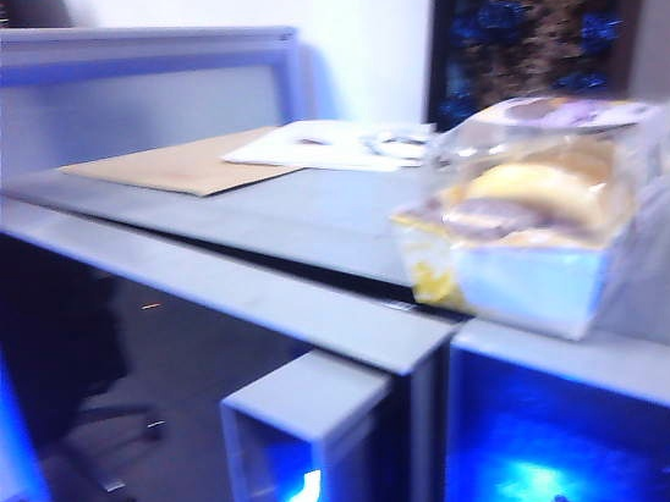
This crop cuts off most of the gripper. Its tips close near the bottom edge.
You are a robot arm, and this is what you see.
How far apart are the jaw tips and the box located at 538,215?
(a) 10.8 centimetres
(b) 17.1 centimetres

a

